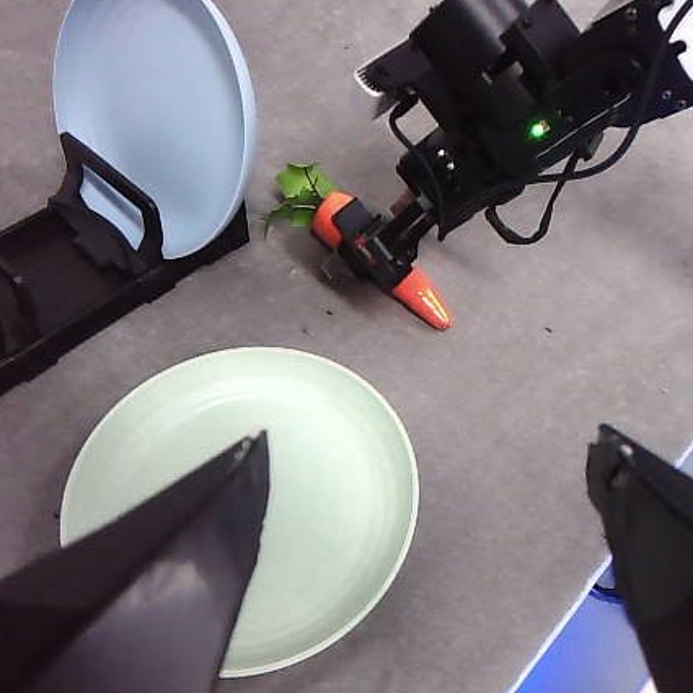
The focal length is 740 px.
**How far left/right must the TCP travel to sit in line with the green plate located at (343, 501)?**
Left 5.4cm

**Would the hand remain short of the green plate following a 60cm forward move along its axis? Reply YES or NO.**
NO

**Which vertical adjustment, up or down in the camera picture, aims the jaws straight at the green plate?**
Down

